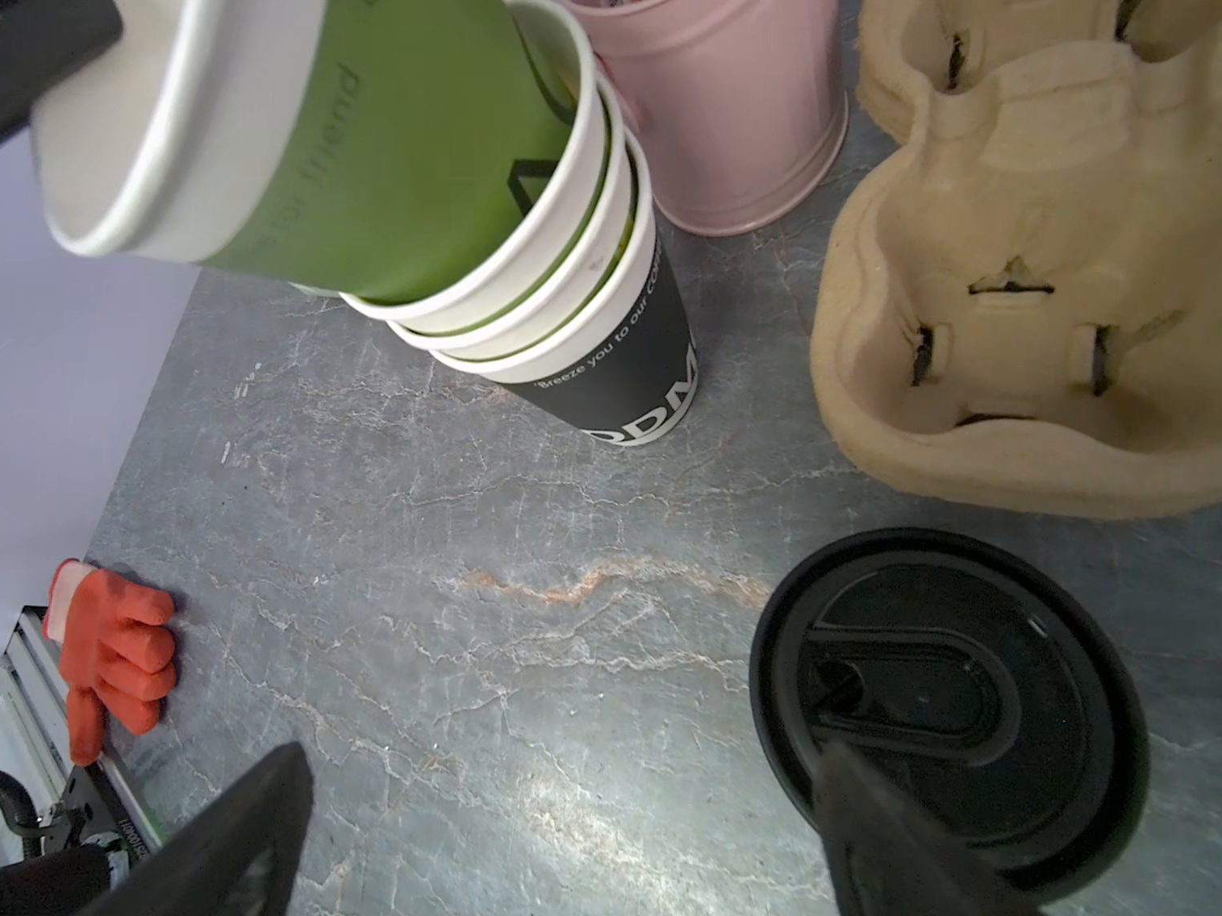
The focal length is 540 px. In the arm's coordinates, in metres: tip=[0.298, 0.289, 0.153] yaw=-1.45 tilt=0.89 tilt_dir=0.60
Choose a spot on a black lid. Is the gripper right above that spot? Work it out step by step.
Black lid: at (953, 695)
Spot straight below the gripper: (737, 700)
Gap right in the image: about 0.066 m
Gap up in the image: about 0.008 m
Image right, in the arm's axes = (cos(yaw), sin(yaw)) = (cos(-1.45), sin(-1.45)) = (0.121, -0.993)
Image up, in the arm's axes = (-sin(yaw), cos(yaw)) = (0.993, 0.121)
Move = gap right * image right + gap up * image up = 0.066 * (0.121, -0.993) + 0.008 * (0.993, 0.121) = (0.016, -0.065) m
Goal = tip + move = (0.298, 0.289) + (0.016, -0.065) = (0.314, 0.224) m
Distance to move = sqrt(0.016^2 + (-0.065)^2) = 0.067 m
Lined up (within 0.02 m)? 0.067 >= 0.02, so no
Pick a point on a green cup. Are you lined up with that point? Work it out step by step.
Green cup: at (381, 143)
Spot straight below the gripper: (737, 700)
Gap right in the image: about -0.012 m
Gap up in the image: about 0.099 m
Image right, in the arm's axes = (cos(yaw), sin(yaw)) = (cos(-1.45), sin(-1.45)) = (0.121, -0.993)
Image up, in the arm's axes = (-sin(yaw), cos(yaw)) = (0.993, 0.121)
Move = gap right * image right + gap up * image up = -0.012 * (0.121, -0.993) + 0.099 * (0.993, 0.121) = (0.097, 0.024) m
Goal = tip + move = (0.298, 0.289) + (0.097, 0.024) = (0.395, 0.313) m
Distance to move = sqrt(0.097^2 + 0.024^2) = 0.100 m
Lined up (within 0.02 m)? 0.100 >= 0.02, so no
